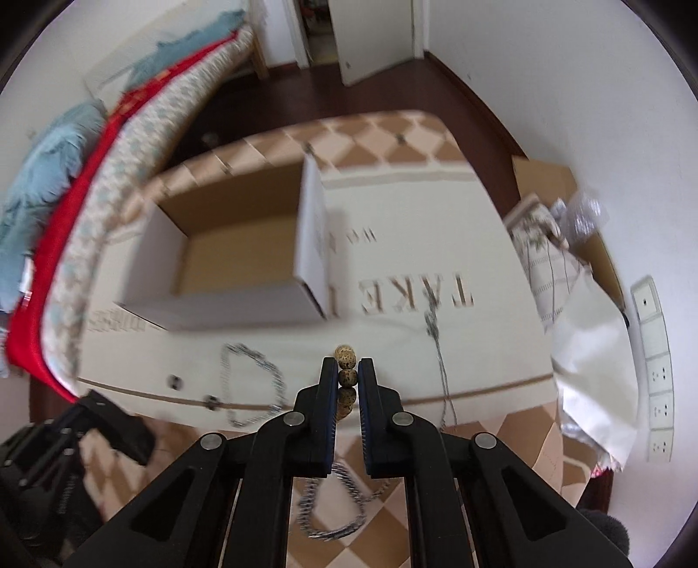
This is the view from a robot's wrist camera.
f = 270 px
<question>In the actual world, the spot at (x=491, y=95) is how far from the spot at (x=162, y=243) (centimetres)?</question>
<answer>135.2 cm</answer>
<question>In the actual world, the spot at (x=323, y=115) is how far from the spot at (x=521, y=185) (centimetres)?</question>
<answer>99.4 cm</answer>
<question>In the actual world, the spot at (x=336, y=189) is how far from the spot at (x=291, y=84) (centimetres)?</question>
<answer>166.6 cm</answer>
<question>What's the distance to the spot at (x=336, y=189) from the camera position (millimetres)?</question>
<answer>274 mm</answer>
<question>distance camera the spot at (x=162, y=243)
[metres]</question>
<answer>0.234 m</answer>
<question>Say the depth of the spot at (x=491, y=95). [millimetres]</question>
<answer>836 mm</answer>
